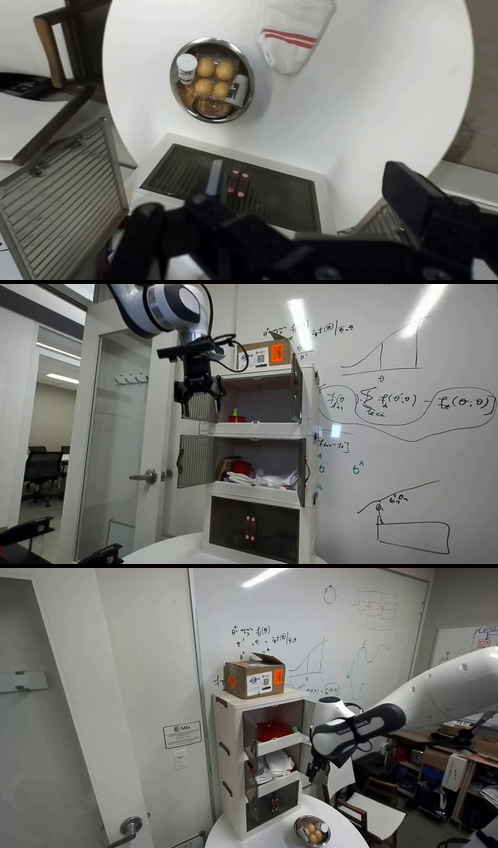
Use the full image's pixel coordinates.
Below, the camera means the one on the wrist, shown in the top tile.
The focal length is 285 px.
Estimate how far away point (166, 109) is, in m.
0.783
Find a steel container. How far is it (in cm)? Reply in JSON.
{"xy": [252, 83], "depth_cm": 67.0}
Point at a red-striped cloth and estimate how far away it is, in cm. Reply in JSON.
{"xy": [290, 55], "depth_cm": 64.2}
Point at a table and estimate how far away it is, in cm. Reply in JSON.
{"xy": [369, 78], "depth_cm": 66.1}
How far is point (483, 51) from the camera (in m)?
1.225
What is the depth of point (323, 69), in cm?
66.8
